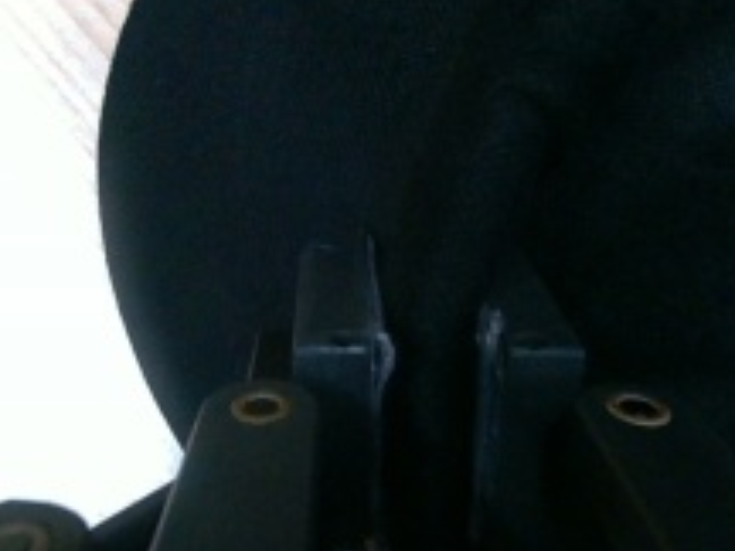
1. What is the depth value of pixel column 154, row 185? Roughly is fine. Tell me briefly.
Pixel column 154, row 185 sits 156 millimeters from the camera.
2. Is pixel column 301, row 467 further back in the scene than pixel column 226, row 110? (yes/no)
no
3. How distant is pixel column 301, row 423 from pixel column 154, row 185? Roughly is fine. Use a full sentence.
Pixel column 154, row 185 and pixel column 301, row 423 are 99 millimeters apart.
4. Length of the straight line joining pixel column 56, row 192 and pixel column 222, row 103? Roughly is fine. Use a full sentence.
Between pixel column 56, row 192 and pixel column 222, row 103, the distance is 64 millimeters.
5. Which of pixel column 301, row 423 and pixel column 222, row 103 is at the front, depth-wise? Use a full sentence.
Between pixel column 301, row 423 and pixel column 222, row 103, the one that comes first in depth is pixel column 301, row 423.
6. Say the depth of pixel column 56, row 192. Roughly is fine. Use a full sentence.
Seen from the camera, pixel column 56, row 192 lies at a depth of 186 millimeters.
